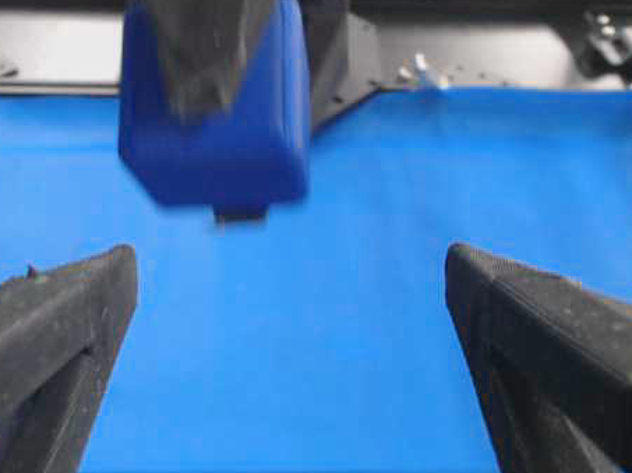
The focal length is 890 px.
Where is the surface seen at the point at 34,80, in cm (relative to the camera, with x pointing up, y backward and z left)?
(12.1, -67.6, 21.8)

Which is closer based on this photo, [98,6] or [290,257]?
[290,257]

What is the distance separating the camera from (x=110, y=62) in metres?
0.726

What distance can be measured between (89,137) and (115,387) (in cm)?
22.3

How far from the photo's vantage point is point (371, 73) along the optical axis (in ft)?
2.271

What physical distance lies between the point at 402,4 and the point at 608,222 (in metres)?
0.310

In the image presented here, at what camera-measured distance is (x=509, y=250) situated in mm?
590

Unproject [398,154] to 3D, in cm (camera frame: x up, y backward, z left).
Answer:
(6.0, -65.2, -6.0)

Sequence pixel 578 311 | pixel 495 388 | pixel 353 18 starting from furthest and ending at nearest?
pixel 353 18
pixel 495 388
pixel 578 311

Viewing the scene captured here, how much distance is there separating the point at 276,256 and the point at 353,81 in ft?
0.589

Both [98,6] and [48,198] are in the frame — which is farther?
[98,6]

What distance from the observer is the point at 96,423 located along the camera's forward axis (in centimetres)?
47.4

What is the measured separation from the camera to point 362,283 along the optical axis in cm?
56.0

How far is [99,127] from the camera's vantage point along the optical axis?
2.126 feet

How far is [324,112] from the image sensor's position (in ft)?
2.128

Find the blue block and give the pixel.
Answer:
(222, 158)

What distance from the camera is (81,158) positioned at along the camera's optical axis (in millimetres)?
626

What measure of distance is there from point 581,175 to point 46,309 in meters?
0.577
